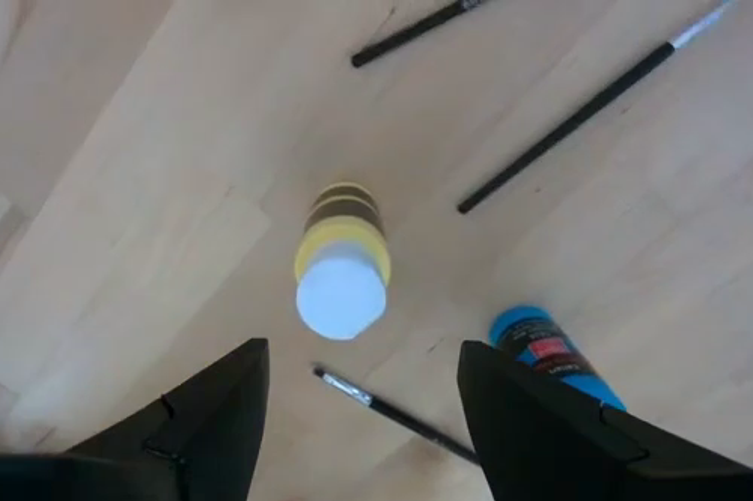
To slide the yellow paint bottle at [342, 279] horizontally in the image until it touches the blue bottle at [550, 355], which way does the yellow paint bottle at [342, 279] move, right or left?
Right
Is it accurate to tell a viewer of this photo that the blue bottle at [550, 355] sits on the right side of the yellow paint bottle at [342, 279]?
Yes
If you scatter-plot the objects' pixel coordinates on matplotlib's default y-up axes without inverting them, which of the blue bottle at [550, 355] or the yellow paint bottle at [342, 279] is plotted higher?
The blue bottle
